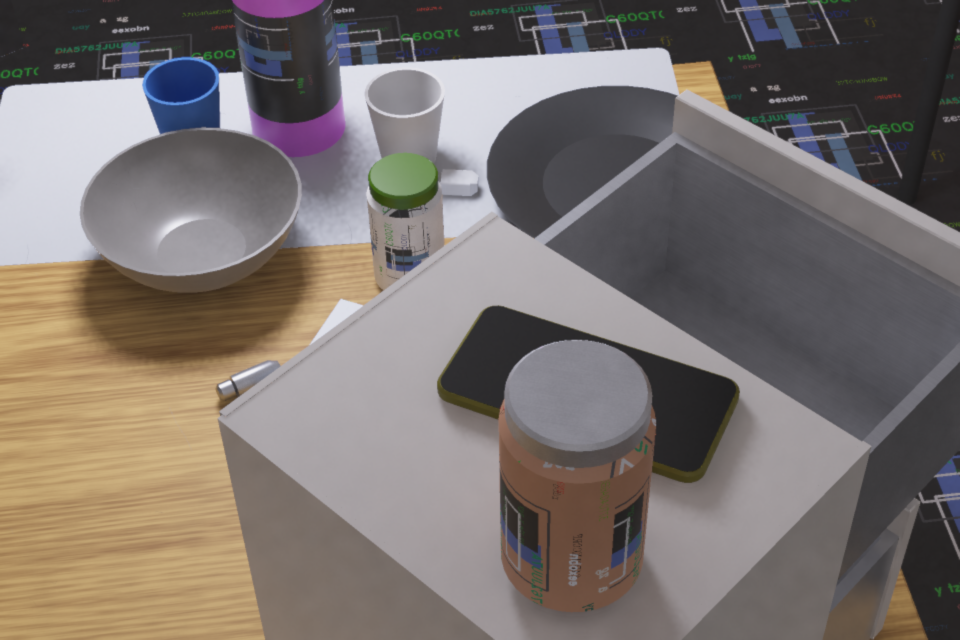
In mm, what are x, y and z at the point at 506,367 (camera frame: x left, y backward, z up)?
(-14, -837, -25)

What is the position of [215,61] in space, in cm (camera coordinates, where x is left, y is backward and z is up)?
(43.6, -259.6, 42.6)

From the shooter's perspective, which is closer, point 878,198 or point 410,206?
point 878,198

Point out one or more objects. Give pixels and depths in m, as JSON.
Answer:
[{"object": "cup", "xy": [406, 100], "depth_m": 1.437}]

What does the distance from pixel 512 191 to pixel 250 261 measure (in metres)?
0.25

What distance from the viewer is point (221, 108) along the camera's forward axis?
1.50 m

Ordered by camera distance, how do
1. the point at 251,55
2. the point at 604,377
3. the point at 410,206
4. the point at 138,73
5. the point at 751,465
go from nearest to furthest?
1. the point at 604,377
2. the point at 751,465
3. the point at 410,206
4. the point at 251,55
5. the point at 138,73

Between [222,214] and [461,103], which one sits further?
[461,103]

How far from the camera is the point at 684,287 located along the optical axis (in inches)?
43.27

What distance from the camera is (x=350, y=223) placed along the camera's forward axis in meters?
1.39

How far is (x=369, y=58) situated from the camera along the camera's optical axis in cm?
259.4

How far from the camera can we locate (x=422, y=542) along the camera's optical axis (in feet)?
2.52

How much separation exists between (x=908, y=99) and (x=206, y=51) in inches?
44.98

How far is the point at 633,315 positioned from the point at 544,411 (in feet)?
0.72

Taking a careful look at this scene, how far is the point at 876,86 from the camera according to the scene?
2.52 metres

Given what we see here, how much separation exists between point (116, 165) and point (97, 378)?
20.3 cm

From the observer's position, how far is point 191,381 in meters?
1.26

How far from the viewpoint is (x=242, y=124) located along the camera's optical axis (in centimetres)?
148.7
